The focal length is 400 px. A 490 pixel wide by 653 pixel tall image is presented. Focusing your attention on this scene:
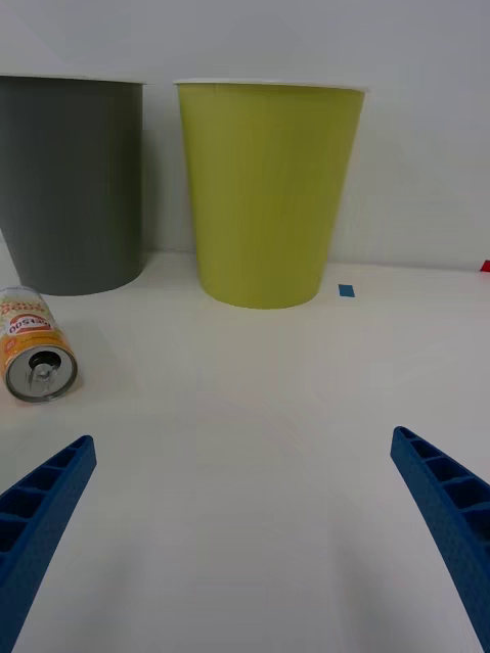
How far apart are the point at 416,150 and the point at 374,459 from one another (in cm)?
43.3

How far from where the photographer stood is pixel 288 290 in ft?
1.527

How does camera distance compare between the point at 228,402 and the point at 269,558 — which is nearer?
the point at 269,558

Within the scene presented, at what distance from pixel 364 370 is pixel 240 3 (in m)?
0.438

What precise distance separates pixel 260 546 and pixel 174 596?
0.169 feet

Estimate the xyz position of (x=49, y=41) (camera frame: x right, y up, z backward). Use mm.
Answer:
(-241, 353, -491)

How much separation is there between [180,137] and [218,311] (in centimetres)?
25.3

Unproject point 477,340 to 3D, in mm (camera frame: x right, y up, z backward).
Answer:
(251, -15, -431)

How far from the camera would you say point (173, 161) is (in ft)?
1.818

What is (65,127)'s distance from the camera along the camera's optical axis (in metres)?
0.382

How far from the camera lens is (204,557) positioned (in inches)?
8.49

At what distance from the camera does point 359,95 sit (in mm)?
373

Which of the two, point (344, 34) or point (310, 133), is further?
point (344, 34)

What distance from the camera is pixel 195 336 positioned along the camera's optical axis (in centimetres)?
41.3

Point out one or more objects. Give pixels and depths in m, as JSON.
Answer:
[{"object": "gray bin", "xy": [71, 183], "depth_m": 0.413}, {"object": "light green bin", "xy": [268, 194], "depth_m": 0.396}]

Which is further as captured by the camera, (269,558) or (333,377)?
(333,377)

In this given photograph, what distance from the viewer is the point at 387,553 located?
0.728 feet

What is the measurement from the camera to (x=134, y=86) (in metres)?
0.415
